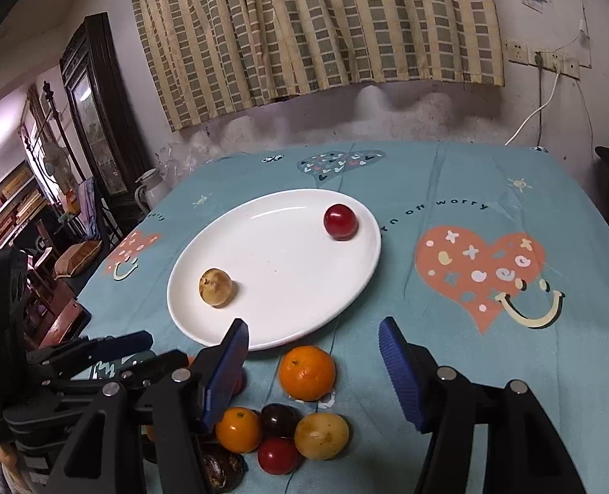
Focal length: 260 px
1. Let me know the depth of the teal tablecloth at column 447, row 277. (Unit: centimeters) Return JSON.
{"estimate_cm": 22.9}
2. Tell which is farther away: the spot at pixel column 503, row 367 or the spot at pixel column 92, row 263. Return JSON.
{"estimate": "spot at pixel column 92, row 263"}
3. Looking at this photo, what's the depth of the spot at pixel column 97, row 189 in centimeters? Return JSON.
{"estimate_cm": 144.0}
4. Would the spot at pixel column 308, row 282 be more than 10 cm from the camera in this shot? Return JSON.
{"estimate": true}
